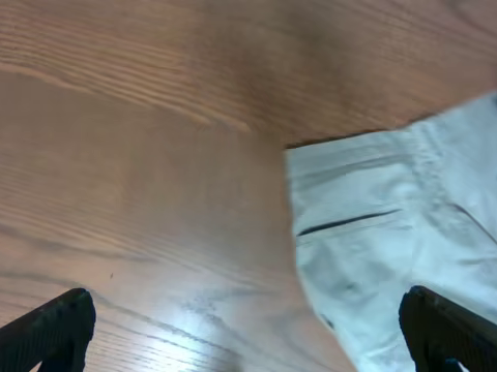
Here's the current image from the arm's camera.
Compared with the fingertips, the pocket welt at pixel (350, 220) sits off to the side by 12.6 centimetres to the right.
Projected onto the approach axis, the distance from the fingertips to the pocket welt at pixel (350, 220) comes to 28.5 centimetres.
